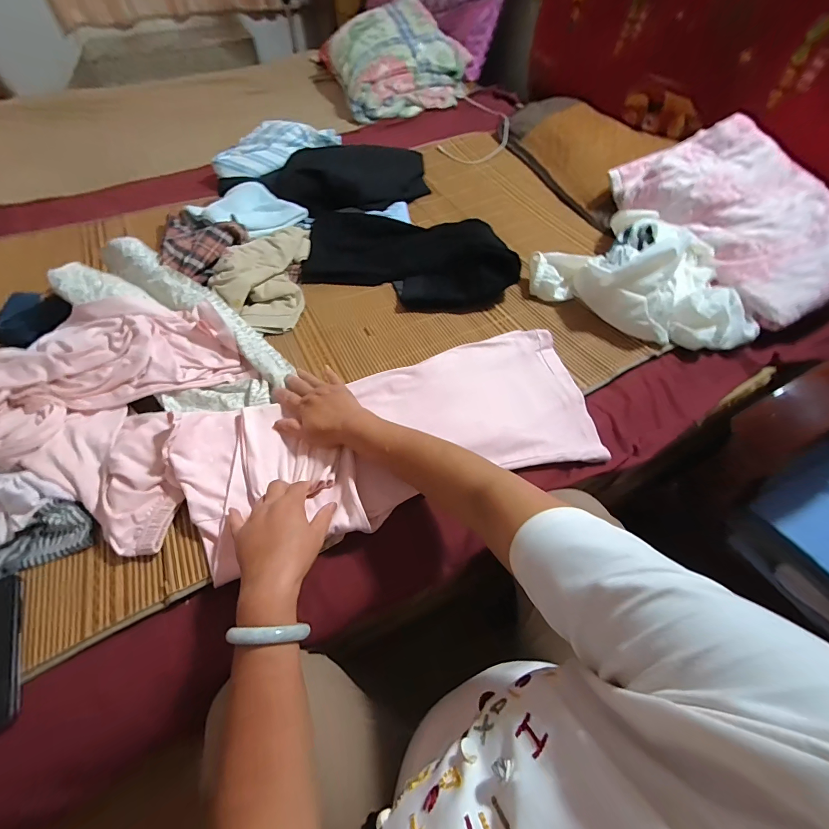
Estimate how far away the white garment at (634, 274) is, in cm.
68.2
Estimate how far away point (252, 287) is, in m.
0.684
